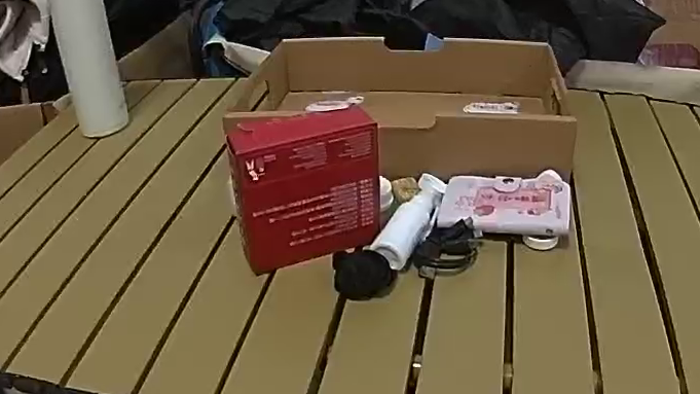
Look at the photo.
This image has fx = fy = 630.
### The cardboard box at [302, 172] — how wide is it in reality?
10.3 cm.

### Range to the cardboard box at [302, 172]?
42.3 cm.

